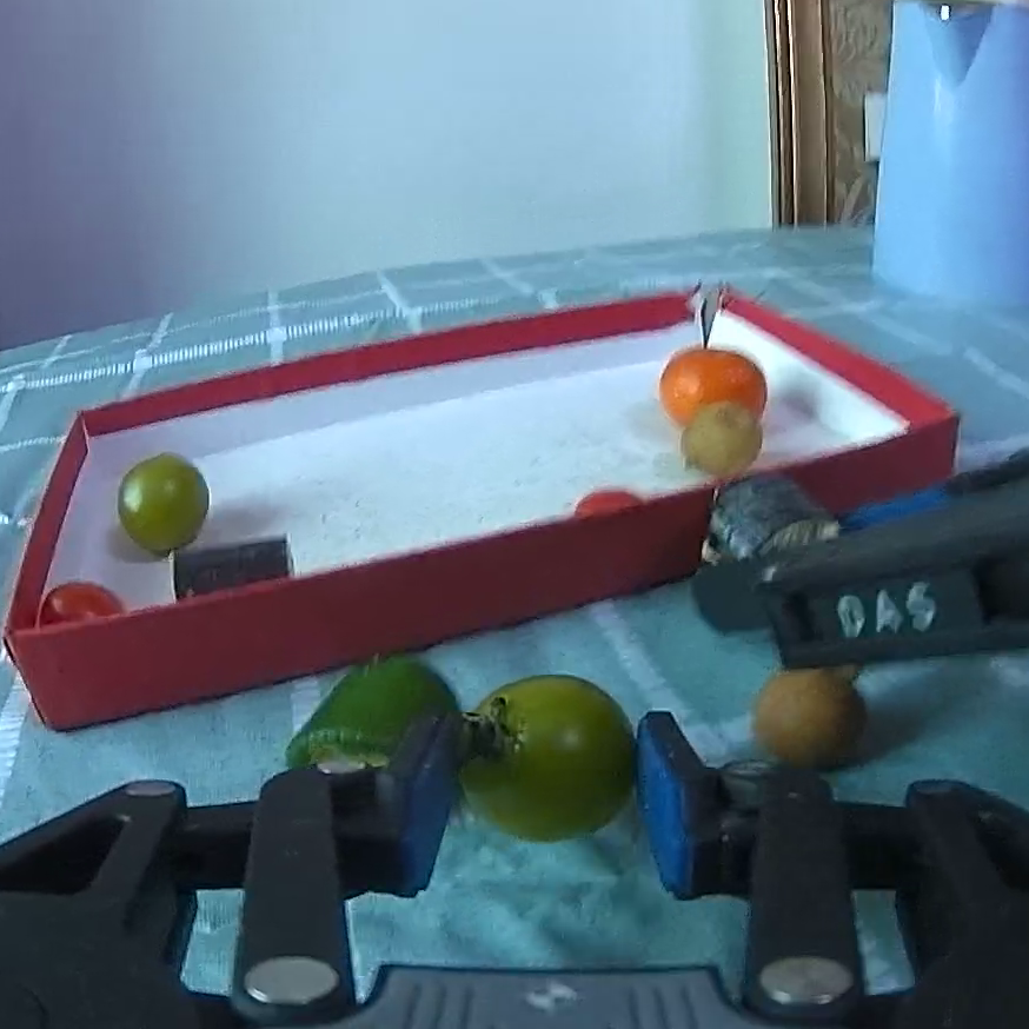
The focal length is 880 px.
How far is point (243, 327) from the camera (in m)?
0.576
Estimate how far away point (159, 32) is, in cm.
101.2
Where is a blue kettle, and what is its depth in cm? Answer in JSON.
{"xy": [970, 181], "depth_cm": 52.5}
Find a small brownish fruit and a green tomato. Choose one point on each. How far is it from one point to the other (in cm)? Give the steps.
Small brownish fruit: at (807, 714), depth ≈ 18.2 cm
Green tomato: at (551, 745), depth ≈ 14.9 cm
Difference across the image ≈ 5.6 cm
Depth difference = 18.2 − 14.9 = 3.3 cm
Distance = √(difference across the image² + depth difference²) = √(5.6² + 3.3²) = 6.5 cm
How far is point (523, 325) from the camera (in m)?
0.413
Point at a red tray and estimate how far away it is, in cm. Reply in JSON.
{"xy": [420, 469], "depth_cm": 34.3}
